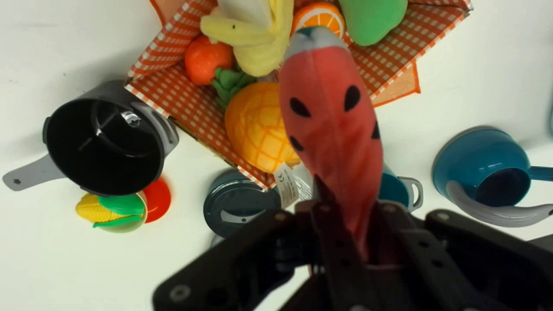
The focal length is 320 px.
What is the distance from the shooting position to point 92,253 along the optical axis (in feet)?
1.680

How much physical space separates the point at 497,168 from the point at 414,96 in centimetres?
14.2

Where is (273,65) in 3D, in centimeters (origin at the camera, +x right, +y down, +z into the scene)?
(-0.3, -8.7, 30.3)

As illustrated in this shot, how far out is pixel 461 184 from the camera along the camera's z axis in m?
0.451

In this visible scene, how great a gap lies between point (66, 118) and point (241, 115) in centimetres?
19.1

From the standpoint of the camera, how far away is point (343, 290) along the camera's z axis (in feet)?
0.249

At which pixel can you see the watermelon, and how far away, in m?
(330, 104), 0.142 m

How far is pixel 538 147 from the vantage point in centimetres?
50.8

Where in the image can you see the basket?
(173,93)

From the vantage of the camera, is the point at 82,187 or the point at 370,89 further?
the point at 82,187

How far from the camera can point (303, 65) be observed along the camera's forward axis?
14.8cm

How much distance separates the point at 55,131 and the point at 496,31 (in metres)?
0.531

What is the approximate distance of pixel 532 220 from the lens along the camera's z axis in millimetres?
341

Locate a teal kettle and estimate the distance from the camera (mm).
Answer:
(479, 160), 435 mm

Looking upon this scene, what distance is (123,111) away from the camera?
0.396 metres

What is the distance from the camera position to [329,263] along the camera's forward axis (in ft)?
0.290

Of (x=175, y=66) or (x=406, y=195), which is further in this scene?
(x=406, y=195)

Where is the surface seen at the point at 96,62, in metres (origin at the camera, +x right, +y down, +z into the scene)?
(-0.208, -0.109, 0.367)

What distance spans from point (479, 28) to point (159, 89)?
1.289ft

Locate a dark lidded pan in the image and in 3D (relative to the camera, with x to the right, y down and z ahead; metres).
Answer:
(242, 203), at (-0.049, 0.066, 0.449)

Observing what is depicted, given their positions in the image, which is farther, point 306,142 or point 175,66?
point 175,66
